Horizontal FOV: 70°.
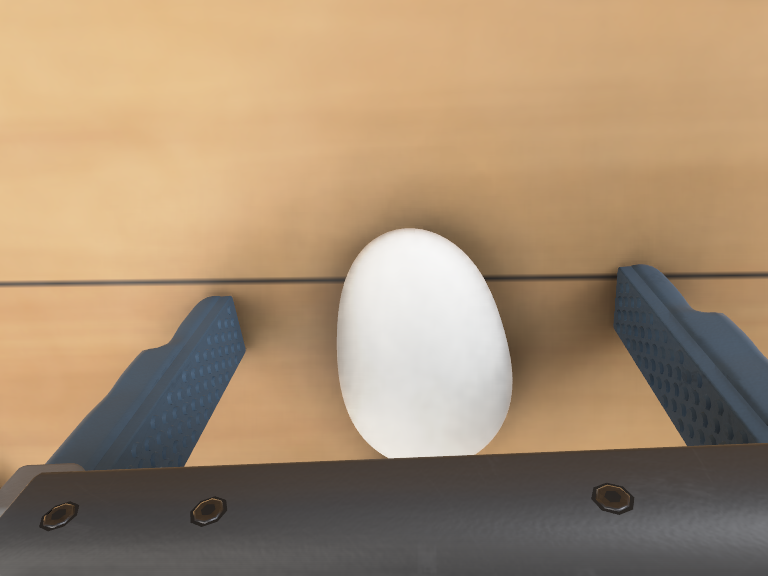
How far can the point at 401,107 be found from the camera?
0.455 feet

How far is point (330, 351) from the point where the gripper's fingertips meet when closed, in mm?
31

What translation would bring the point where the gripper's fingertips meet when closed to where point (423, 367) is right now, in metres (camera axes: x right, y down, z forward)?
(-0.001, 0.014, -0.022)

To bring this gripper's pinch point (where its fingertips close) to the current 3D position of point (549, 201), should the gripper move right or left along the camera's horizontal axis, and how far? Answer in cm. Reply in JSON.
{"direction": "right", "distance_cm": 3.3}

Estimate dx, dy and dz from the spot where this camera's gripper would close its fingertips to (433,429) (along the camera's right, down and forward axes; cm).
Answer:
(0.3, 3.2, -1.1)

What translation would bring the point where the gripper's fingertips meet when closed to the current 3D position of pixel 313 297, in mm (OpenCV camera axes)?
(-32, -4, 0)

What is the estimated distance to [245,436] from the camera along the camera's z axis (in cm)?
18.9

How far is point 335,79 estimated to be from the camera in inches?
5.39

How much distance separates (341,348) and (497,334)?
0.042 meters

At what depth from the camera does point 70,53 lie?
5.44 inches

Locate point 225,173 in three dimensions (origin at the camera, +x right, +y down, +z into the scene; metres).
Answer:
(-0.043, -0.031, 0.149)

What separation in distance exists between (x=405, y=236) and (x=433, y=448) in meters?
0.064

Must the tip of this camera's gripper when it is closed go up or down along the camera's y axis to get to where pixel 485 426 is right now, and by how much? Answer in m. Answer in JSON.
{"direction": "down", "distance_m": 0.032}

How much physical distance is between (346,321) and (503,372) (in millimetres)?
44

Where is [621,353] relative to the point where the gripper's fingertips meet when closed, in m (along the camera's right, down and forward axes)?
(0.060, 0.013, 0.002)

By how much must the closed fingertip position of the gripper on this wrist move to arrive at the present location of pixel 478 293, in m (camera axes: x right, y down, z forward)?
(0.013, -0.005, -0.025)

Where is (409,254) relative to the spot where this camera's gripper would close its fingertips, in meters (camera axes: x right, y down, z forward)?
(-0.005, -0.015, -0.029)

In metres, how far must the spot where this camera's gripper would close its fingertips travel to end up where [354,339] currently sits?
0.027

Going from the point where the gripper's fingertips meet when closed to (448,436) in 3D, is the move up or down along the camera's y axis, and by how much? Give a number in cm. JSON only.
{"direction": "down", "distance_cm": 3.5}

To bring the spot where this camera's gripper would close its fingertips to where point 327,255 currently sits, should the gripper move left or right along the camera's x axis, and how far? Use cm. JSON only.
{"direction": "left", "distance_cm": 2.7}
